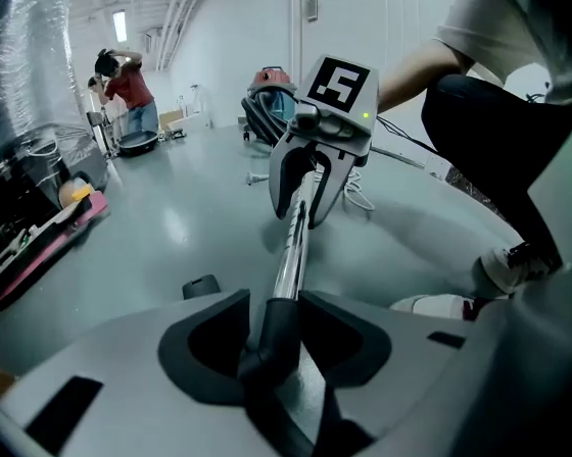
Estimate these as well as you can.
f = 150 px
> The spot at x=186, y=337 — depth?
1.6 in from the camera.
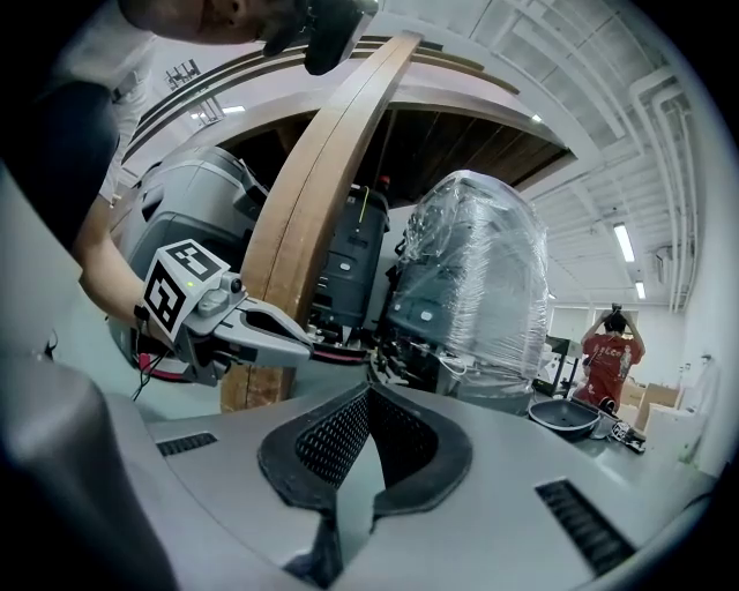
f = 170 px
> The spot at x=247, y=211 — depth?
17.8 in from the camera.
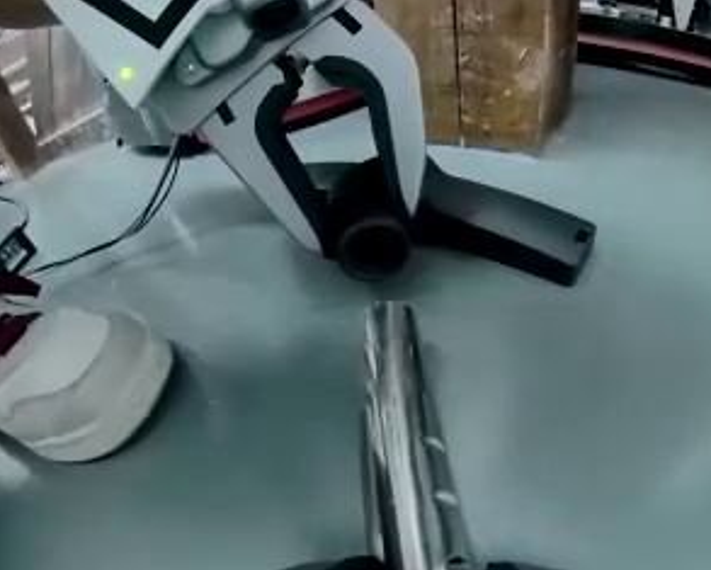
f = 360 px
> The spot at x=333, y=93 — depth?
19.4 in from the camera.
